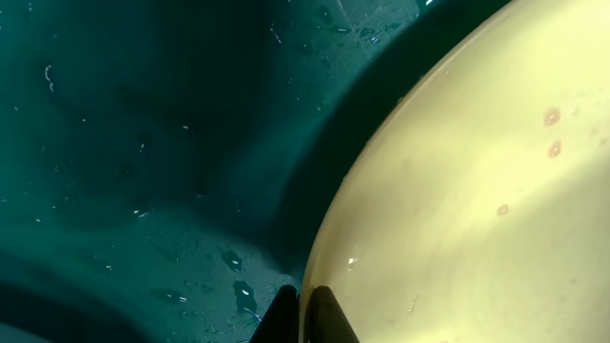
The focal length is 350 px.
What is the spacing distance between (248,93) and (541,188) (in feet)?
0.279

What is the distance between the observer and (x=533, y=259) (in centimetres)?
10.6

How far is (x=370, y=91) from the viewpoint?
85 mm

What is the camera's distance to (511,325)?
0.376 feet

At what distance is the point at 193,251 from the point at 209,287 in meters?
0.014

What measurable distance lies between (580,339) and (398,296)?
73 millimetres

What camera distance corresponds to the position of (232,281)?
10.2 centimetres

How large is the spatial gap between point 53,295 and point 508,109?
13.6 cm

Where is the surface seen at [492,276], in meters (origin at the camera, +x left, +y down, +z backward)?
(-0.058, 0.032, -0.107)

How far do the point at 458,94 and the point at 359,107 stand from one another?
0.080ft

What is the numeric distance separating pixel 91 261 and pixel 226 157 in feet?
0.164

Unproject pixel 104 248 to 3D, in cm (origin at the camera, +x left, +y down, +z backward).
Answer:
(5.5, 2.1, -9.5)

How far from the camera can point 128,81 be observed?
7.9 cm

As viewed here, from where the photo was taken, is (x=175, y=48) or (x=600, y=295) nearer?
(x=175, y=48)

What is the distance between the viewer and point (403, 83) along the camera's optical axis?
8.5 centimetres

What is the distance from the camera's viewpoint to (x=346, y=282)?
0.101 metres

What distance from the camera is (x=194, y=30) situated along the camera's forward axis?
7.6 centimetres

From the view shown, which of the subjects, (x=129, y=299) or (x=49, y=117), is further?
(x=129, y=299)

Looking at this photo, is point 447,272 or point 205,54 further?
point 447,272

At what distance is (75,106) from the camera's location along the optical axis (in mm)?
80

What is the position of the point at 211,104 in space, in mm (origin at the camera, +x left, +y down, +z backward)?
(22, -16, -83)
